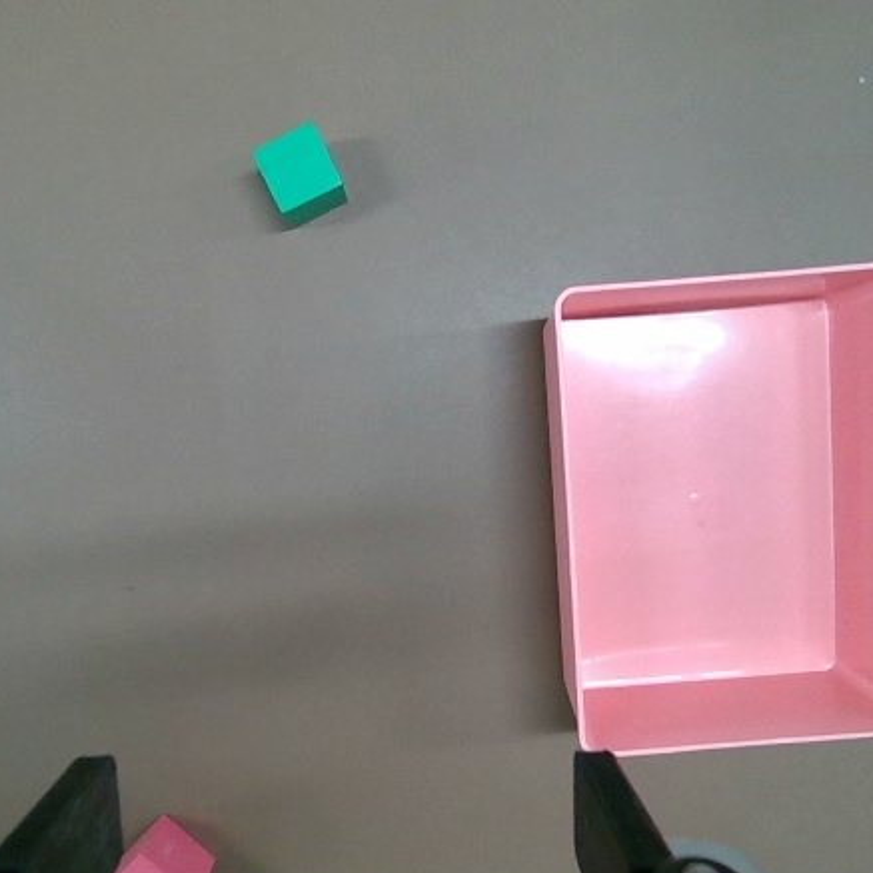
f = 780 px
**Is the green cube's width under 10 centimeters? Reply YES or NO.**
YES

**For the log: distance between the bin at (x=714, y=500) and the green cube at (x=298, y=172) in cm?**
40.4 centimeters

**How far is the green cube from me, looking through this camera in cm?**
54.8 centimeters

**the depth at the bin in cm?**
61.4 centimeters

